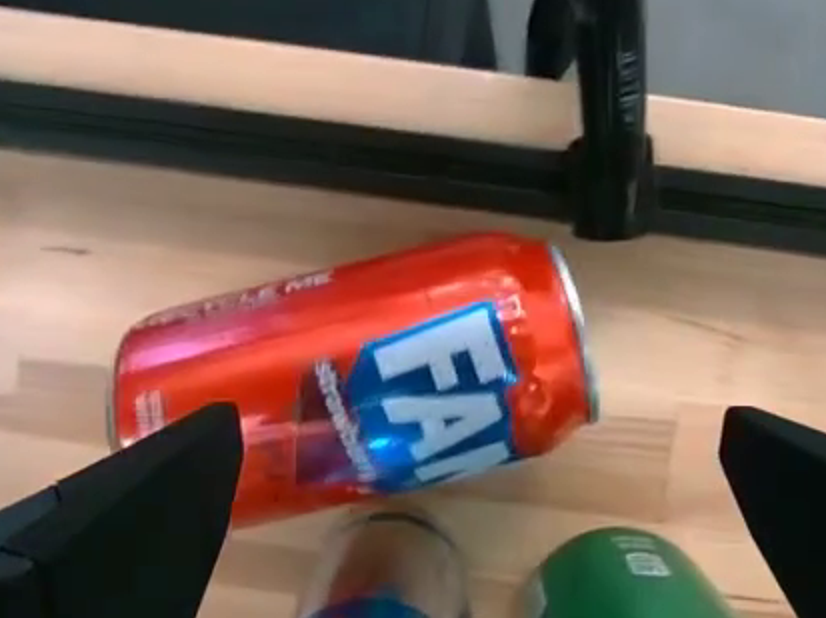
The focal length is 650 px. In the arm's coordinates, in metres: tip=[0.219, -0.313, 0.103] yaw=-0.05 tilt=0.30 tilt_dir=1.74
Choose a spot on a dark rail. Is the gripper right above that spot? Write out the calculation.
Dark rail: at (387, 149)
Going straight down, the gripper lands at: (494, 390)
Gap right in the image ≈ -0.032 m
Gap up in the image ≈ 0.063 m
Image right, in the arm's axes = (cos(yaw), sin(yaw)) = (cos(-0.05), sin(-0.05)) = (0.999, -0.050)
Image up, in the arm's axes = (-sin(yaw), cos(yaw)) = (0.050, 0.999)
Move = gap right · image right + gap up · image up = -0.032 · (0.999, -0.050) + 0.063 · (0.050, 0.999) = (-0.029, 0.065) m
Goal = tip + move = (0.219, -0.313) + (-0.029, 0.065) = (0.190, -0.248) m
Length of the move = √((-0.029)² + 0.065²) = 0.071 m
Lined up (within 0.02 m)? 0.071 ≥ 0.02, so no
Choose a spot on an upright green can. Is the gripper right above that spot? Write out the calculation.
Upright green can: at (645, 609)
Going straight down, the gripper lands at: (494, 390)
Gap right in the image ≈ 0.040 m
Gap up in the image ≈ -0.062 m
Image right, in the arm's axes = (cos(yaw), sin(yaw)) = (cos(-0.05), sin(-0.05)) = (0.999, -0.050)
Image up, in the arm's axes = (-sin(yaw), cos(yaw)) = (0.050, 0.999)
Move = gap right · image right + gap up · image up = 0.040 · (0.999, -0.050) + (-0.062) · (0.050, 0.999) = (0.037, -0.064) m
Goal = tip + move = (0.219, -0.313) + (0.037, -0.064) = (0.256, -0.377) m
Length of the move = √(0.037² + (-0.064)²) = 0.074 m
Lined up (within 0.02 m)? 0.074 ≥ 0.02, so no
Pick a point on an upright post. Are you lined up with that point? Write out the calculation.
Upright post: at (605, 99)
Going straight down, the gripper lands at: (494, 390)
Gap right in the image ≈ 0.029 m
Gap up in the image ≈ 0.073 m
Image right, in the arm's axes = (cos(yaw), sin(yaw)) = (cos(-0.05), sin(-0.05)) = (0.999, -0.050)
Image up, in the arm's axes = (-sin(yaw), cos(yaw)) = (0.050, 0.999)
Move = gap right · image right + gap up · image up = 0.029 · (0.999, -0.050) + 0.073 · (0.050, 0.999) = (0.033, 0.071) m
Goal = tip + move = (0.219, -0.313) + (0.033, 0.071) = (0.252, -0.242) m
Length of the move = √(0.033² + 0.071²) = 0.078 m
Lined up (within 0.02 m)? 0.078 ≥ 0.02, so no
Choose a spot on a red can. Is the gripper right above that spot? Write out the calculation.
Red can: at (367, 387)
Going straight down, the gripper lands at: (494, 390)
Gap right in the image ≈ -0.028 m
Gap up in the image ≈ 0.001 m
Image right, in the arm's axes = (cos(yaw), sin(yaw)) = (cos(-0.05), sin(-0.05)) = (0.999, -0.050)
Image up, in the arm's axes = (-sin(yaw), cos(yaw)) = (0.050, 0.999)
Move = gap right · image right + gap up · image up = -0.028 · (0.999, -0.050) + 0.001 · (0.050, 0.999) = (-0.028, 0.002) m
Goal = tip + move = (0.219, -0.313) + (-0.028, 0.002) = (0.191, -0.311) m
Length of the move = √((-0.028)² + 0.002²) = 0.028 m
Lined up (within 0.02 m)? 0.028 ≥ 0.02, so no
